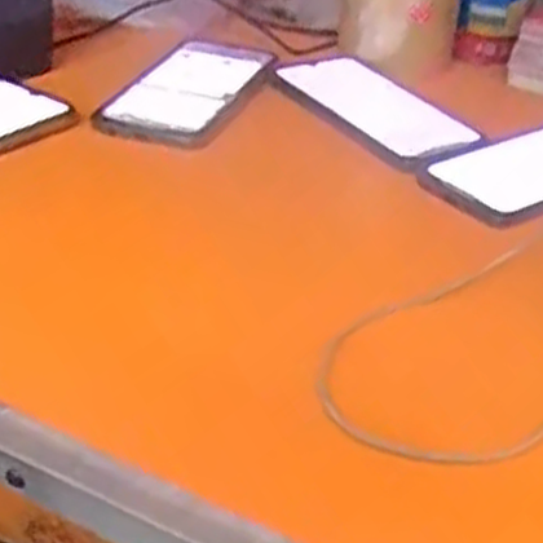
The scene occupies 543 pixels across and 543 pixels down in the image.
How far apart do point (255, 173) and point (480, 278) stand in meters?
0.254

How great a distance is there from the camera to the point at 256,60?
30.90 inches

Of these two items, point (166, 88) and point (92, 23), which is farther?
point (92, 23)

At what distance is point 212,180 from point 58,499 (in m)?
0.368

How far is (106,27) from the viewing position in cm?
84.6

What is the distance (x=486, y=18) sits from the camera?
836mm

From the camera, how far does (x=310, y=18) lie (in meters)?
0.901

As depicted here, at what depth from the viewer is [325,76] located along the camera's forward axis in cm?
79.9

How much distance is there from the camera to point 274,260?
0.777 metres

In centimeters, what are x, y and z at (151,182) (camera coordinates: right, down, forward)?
(-8.6, -6.3, 72.5)

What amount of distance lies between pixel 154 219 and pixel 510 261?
0.330 metres

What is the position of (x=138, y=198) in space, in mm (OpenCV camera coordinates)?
(-98, -54, 747)

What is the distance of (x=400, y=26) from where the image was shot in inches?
31.63

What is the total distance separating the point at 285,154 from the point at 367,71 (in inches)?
5.64

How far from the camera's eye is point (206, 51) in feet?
2.575

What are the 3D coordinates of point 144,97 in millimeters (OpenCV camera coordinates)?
(-91, -125, 729)

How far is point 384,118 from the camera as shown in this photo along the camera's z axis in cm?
80.9

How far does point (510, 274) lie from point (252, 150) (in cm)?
25.5

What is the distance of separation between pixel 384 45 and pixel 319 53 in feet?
0.178

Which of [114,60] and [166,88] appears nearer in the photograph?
[166,88]
